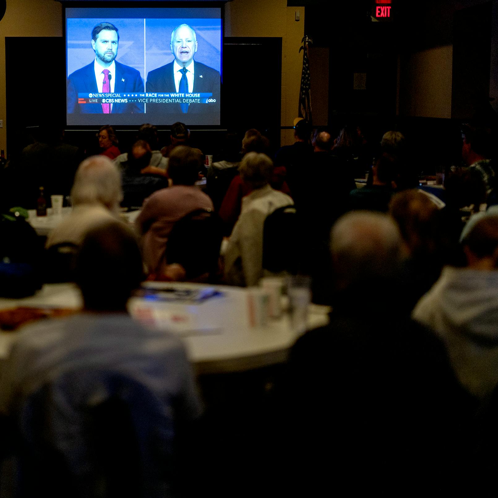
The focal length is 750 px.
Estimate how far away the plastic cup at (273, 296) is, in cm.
255.7
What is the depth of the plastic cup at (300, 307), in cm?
244.5
